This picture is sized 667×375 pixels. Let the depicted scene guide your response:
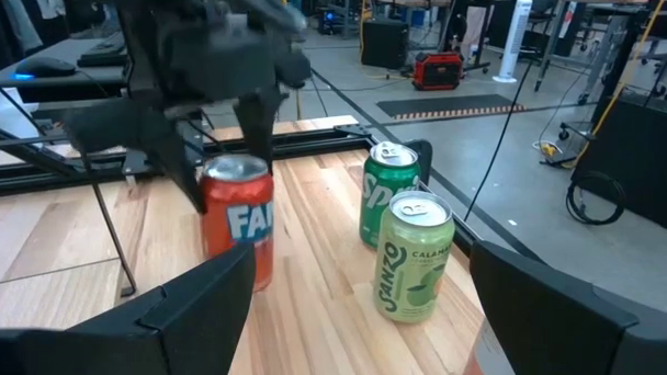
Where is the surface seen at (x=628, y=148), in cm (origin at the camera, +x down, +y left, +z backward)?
(-20.3, -153.7, -183.8)

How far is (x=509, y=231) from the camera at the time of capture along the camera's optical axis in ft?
5.944

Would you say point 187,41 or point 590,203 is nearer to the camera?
point 187,41

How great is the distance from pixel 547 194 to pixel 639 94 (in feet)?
2.259

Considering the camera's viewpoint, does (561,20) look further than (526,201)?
Yes

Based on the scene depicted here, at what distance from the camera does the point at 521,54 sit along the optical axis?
14.876 ft

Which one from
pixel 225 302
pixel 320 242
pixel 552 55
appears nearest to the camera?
pixel 225 302

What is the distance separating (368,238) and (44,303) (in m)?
0.327

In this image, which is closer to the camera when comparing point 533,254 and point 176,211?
point 176,211

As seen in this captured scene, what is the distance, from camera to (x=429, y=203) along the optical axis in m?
0.321

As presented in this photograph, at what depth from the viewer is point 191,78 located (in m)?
0.228

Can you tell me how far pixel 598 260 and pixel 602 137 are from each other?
2.333 ft

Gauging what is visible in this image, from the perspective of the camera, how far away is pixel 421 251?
29.9cm

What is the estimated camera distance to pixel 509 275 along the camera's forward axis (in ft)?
0.282

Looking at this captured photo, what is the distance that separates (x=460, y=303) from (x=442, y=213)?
130 mm

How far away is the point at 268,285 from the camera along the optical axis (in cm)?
39.3

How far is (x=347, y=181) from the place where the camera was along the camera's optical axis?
0.592m

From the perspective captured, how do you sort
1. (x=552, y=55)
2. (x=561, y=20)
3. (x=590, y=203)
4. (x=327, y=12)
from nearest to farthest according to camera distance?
(x=590, y=203) → (x=561, y=20) → (x=552, y=55) → (x=327, y=12)

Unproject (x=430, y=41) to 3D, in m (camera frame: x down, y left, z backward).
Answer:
(-1.968, -1.305, -4.789)

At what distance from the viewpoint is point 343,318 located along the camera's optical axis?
358 mm

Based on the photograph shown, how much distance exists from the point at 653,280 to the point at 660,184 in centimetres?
55.1

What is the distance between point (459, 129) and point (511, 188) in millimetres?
888

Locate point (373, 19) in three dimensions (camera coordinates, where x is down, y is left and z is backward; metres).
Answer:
(-2.023, -0.481, -4.288)
